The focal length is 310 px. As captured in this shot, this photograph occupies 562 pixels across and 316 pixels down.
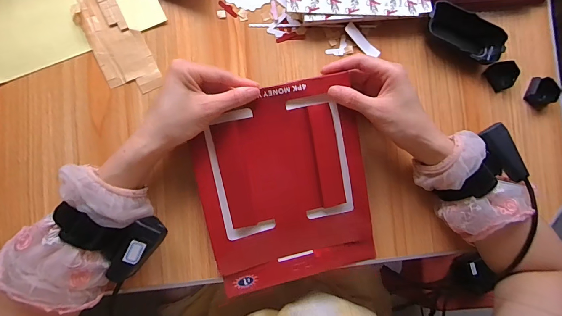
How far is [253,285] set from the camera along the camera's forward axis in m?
0.38

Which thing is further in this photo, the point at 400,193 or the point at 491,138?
the point at 400,193

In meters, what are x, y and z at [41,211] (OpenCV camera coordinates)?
(-0.274, 0.061, 0.357)

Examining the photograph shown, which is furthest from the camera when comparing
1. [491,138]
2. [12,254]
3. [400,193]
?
[400,193]

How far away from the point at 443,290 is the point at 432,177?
488mm

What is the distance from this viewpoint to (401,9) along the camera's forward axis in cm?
40.7

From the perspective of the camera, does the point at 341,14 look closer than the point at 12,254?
No

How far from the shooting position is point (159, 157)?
0.32 meters

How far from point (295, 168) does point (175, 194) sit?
150 mm

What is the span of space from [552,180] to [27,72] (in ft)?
2.33

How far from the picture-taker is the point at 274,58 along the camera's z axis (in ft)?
1.33

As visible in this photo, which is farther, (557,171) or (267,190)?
(557,171)

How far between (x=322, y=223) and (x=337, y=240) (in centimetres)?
3.0

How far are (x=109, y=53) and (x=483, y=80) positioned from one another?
0.50 metres

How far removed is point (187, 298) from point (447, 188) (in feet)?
1.37

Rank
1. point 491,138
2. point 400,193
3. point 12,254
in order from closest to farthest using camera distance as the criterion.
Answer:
point 12,254 → point 491,138 → point 400,193

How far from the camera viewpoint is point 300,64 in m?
0.41

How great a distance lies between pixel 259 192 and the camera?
371 millimetres

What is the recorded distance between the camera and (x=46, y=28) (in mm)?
375

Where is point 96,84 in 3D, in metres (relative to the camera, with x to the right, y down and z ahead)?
(-0.223, -0.088, 0.375)

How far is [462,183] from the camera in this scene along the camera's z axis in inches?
13.56

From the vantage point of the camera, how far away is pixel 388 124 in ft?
1.12

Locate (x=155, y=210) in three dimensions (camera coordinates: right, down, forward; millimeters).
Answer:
(-151, 64, 374)
